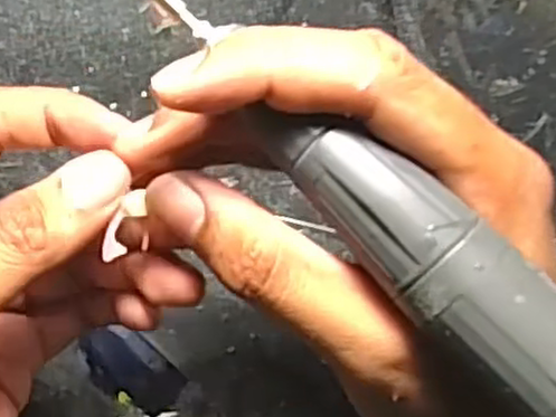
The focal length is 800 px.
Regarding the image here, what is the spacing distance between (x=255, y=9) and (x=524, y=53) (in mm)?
141

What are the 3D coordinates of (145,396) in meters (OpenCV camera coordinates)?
(-0.051, 0.071, 0.298)

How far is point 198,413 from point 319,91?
167 millimetres

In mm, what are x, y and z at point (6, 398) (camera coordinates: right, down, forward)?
(-80, 56, 227)

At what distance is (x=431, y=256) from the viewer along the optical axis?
172 millimetres

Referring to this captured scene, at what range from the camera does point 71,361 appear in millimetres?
301

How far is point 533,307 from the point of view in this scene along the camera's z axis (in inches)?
6.71

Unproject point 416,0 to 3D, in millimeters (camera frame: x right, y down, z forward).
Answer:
(72, -112, 449)

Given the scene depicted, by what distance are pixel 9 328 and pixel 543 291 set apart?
0.144 metres

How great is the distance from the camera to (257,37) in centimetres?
17.1

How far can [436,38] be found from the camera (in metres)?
0.435

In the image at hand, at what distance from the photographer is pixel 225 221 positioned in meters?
0.187

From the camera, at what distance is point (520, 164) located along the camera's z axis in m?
0.190

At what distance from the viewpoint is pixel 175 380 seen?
30.3cm

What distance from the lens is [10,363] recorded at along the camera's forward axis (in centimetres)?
22.8
